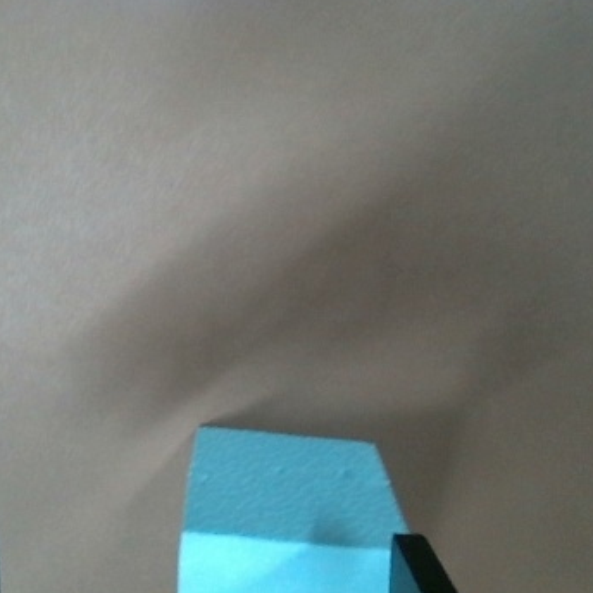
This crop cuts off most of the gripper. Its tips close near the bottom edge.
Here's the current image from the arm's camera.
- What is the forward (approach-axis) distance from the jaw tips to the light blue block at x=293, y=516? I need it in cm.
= 1.4
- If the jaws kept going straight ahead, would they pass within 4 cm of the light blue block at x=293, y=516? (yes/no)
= Yes
